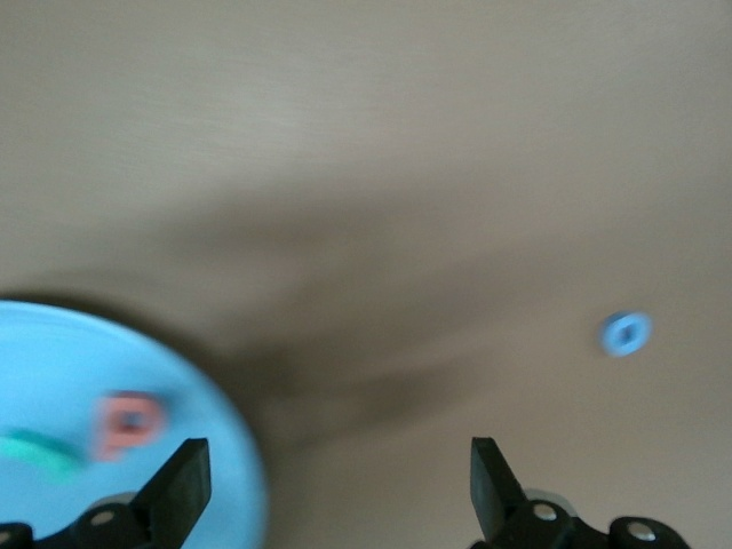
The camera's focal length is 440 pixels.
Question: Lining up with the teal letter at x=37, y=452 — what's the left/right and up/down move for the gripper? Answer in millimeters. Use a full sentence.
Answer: Pointing the fingers straight at the teal letter at x=37, y=452 calls for a shift of 140 millimetres to the left and 19 millimetres down.

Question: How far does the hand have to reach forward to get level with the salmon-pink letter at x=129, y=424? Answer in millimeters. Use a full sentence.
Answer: The approach depth from the fingertips to the salmon-pink letter at x=129, y=424 is about 39 millimetres.

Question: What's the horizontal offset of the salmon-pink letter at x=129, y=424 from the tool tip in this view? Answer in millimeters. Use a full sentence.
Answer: The left/right displacement of the salmon-pink letter at x=129, y=424 relative to the tool tip is 101 millimetres to the left.

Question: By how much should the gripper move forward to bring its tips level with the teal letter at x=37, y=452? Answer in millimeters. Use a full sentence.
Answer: The teal letter at x=37, y=452 lies ahead of the gripper tips, along the gripper axis, by 33 millimetres.

